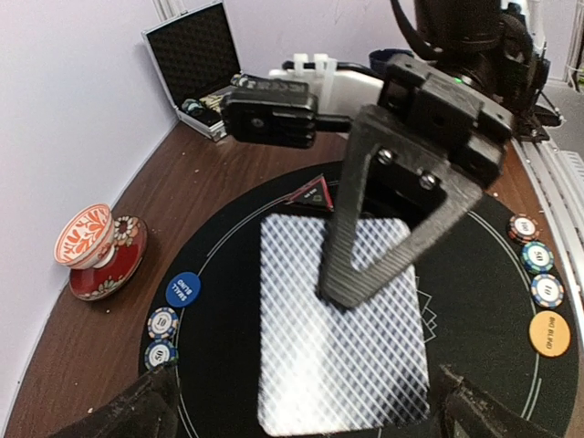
**Question:** Should the TCP slide left or right to align with the blue disc located at (183, 289)?
**Answer:** left

**Question:** would 200 mm of forward travel leave the gripper short of the triangular red-edged marker
**Answer:** yes

**Question:** Estimate how far the triangular red-edged marker sits to the left or right of the gripper tips. I need it in mm.
**Answer:** right 13 mm

**Question:** Would a 400 mm advance of the TCP along its approach vector fall short of the blue disc located at (183, 289)?
**Answer:** no

